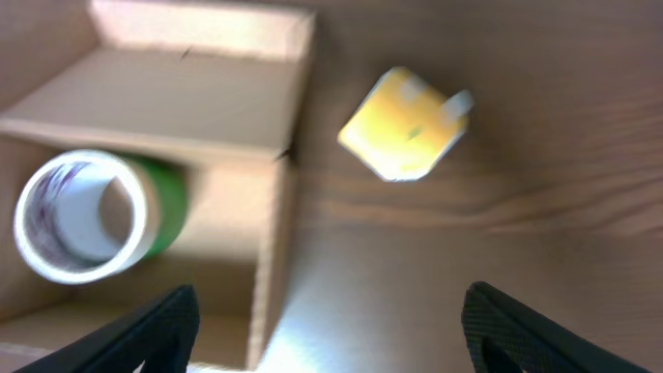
1. In this frame rotated by 180 degrees, is the white tape roll to the right or left of the yellow notepad?
right
2. Sliding the white tape roll straight sideways out of the frame, which way is the longer trip, right or left?
right
3. Rejecting the object shown lower in the frame, which of the white tape roll or the yellow notepad would be chosen?
the yellow notepad
4. Taking image rows numbered from the top, is the row of the yellow notepad minus the row of the white tape roll negative or positive?
negative
5. To get farther from the yellow notepad, which way should the gripper slide sideways in the camera's view, right or left?
left
6. Turned upside down by a half turn, would the image show the small brown cardboard box at (164, 81) in its right half?
yes
